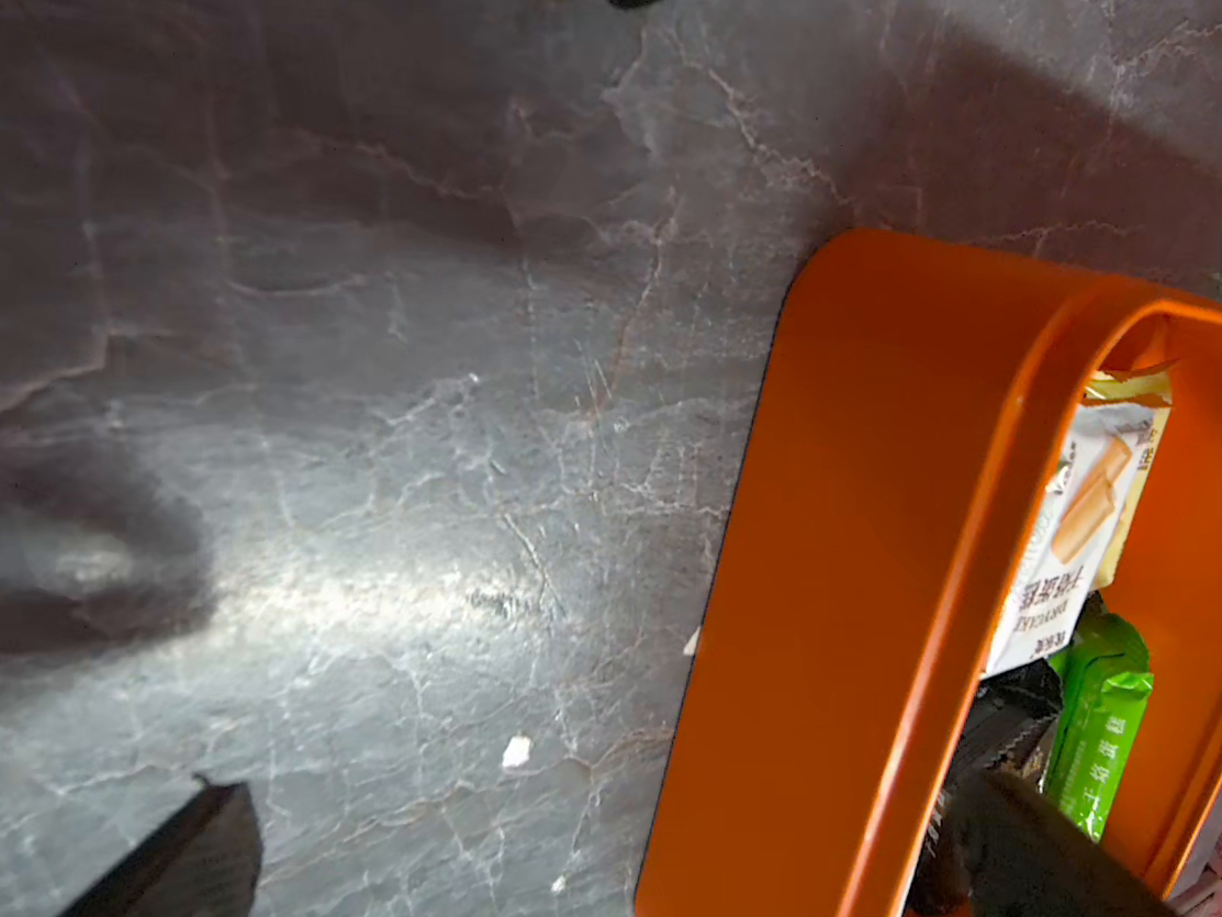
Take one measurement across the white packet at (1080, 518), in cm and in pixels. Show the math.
True span ≈ 7.0 cm
Opposite edges: (1027, 662), (1124, 402)
Span in the image = √((1124 − 1027)² + (662 − 402)²) = 278 px
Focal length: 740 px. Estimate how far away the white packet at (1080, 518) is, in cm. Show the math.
Depth = focal length × true span ÷ span in the image = 740 × 7.0 ÷ 278 = 18.6 cm
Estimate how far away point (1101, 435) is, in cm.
17.6
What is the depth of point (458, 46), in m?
0.108
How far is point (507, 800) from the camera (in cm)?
15.9
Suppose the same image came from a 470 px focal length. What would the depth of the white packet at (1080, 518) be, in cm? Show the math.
Depth = focal length × true span ÷ span in the image = 470 × 7.0 ÷ 278 = 11.8 cm
